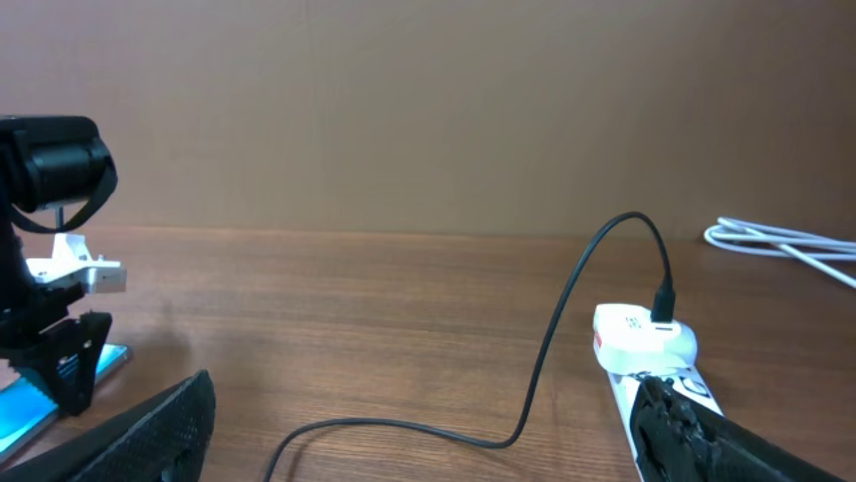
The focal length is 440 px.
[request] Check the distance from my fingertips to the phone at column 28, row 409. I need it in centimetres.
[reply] 39.9
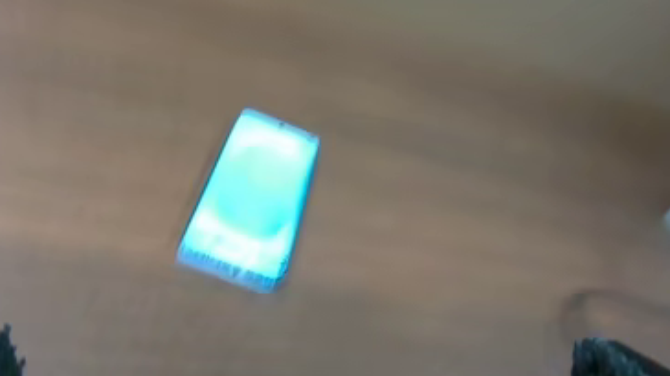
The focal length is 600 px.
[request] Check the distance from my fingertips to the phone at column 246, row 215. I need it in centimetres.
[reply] 29.5
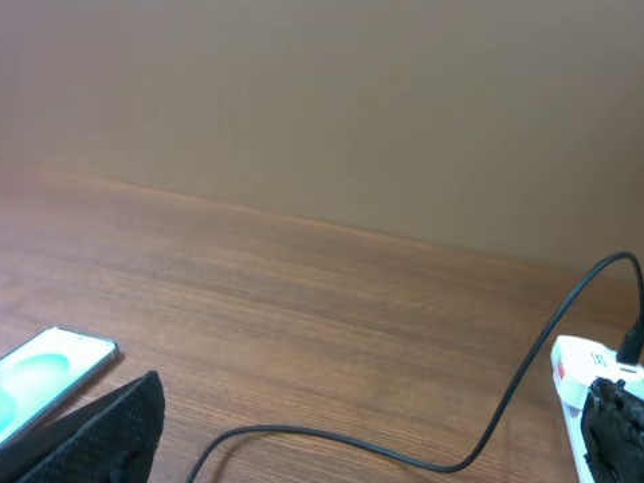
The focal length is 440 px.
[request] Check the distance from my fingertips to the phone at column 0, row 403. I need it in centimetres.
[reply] 32.8
